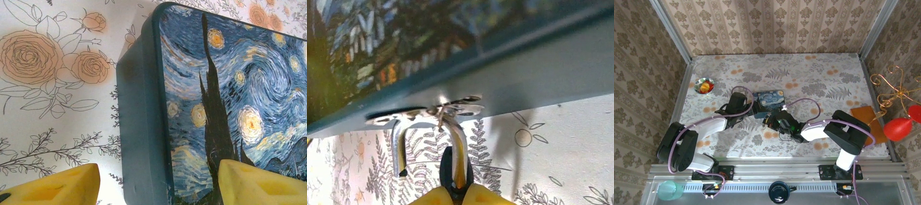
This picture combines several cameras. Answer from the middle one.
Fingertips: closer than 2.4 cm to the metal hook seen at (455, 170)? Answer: Yes
